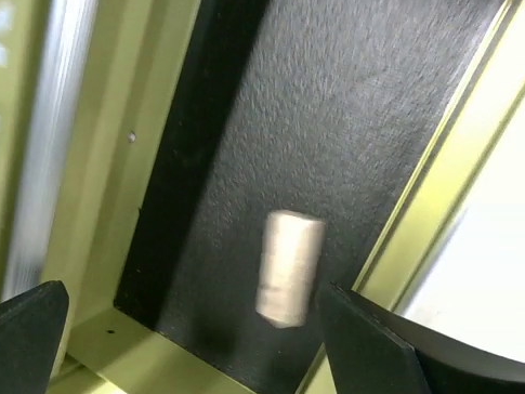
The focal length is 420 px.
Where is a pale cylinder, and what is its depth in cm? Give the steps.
Location: (289, 267)
Edges: (277, 327), (297, 212)
Apparent size = sqrt((297 - 277)^2 + (327 - 212)^2) = 117 px
True size: about 6.7 cm
Depth = focal length * true size / apparent size = 420 * 6.7 / 117 = 24.1 cm
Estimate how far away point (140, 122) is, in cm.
21.4
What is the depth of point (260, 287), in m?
0.243
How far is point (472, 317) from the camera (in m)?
0.192
